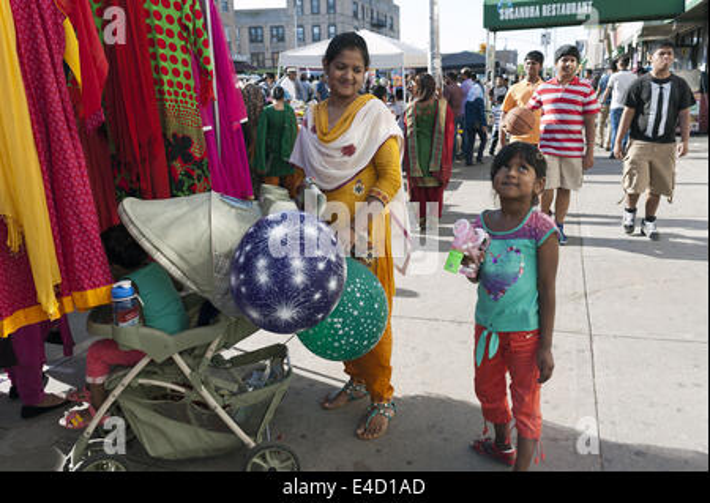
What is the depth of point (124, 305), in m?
2.10
